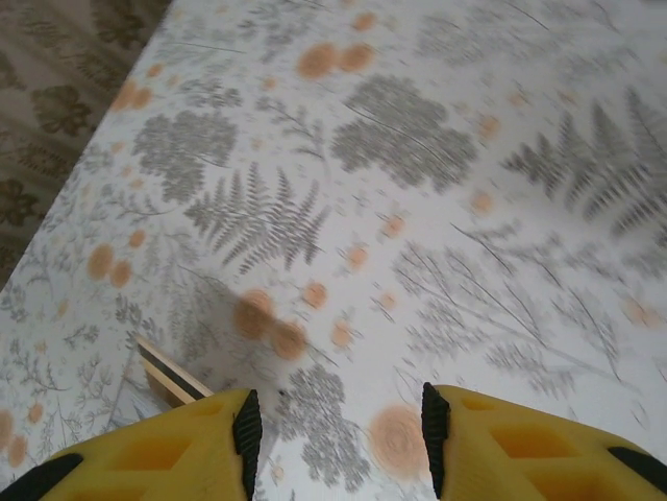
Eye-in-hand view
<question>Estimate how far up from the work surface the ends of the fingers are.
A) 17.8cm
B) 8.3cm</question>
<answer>A) 17.8cm</answer>
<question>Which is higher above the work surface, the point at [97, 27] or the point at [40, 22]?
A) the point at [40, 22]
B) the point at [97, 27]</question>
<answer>A) the point at [40, 22]</answer>
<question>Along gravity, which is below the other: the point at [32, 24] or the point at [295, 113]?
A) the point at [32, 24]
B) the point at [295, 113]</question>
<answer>B) the point at [295, 113]</answer>
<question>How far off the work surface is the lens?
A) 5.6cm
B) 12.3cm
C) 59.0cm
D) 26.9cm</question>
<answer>D) 26.9cm</answer>
